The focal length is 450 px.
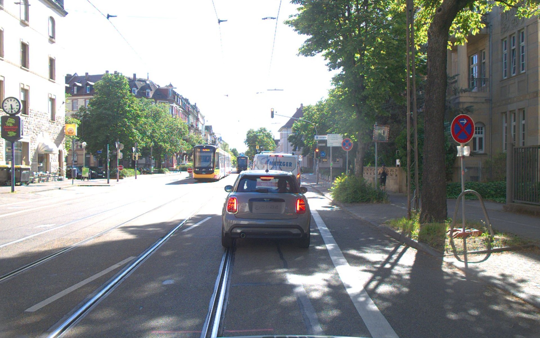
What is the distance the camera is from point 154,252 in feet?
27.5

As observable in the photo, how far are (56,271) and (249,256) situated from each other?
3042 millimetres

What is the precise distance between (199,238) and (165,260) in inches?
88.3

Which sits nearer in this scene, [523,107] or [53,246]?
[53,246]

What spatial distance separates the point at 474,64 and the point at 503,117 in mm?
5010

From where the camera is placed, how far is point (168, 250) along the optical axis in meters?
8.36

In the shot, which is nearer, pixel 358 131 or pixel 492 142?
pixel 358 131

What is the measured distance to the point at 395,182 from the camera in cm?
2659

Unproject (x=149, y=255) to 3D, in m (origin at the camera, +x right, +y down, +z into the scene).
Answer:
(-2.18, 1.47, 7.92)

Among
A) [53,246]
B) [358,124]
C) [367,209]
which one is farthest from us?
[358,124]

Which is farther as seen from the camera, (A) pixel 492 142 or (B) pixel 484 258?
(A) pixel 492 142

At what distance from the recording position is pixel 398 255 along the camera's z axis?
329 inches

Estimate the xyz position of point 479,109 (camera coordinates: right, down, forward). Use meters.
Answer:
(12.26, -3.22, 27.20)

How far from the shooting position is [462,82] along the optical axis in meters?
27.3

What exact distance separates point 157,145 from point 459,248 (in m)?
74.3

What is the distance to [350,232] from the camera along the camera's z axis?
442 inches

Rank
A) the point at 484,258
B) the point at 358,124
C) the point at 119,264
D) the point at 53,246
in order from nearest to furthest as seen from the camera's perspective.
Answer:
the point at 119,264 → the point at 484,258 → the point at 53,246 → the point at 358,124

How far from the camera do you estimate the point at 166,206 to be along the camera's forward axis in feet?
57.7

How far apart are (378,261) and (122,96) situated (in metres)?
58.1

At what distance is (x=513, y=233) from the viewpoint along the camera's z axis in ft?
32.5

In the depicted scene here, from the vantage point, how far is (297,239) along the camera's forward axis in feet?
30.4

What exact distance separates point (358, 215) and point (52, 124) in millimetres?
33930

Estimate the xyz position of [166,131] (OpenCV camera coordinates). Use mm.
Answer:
(-18784, -5670, 78896)
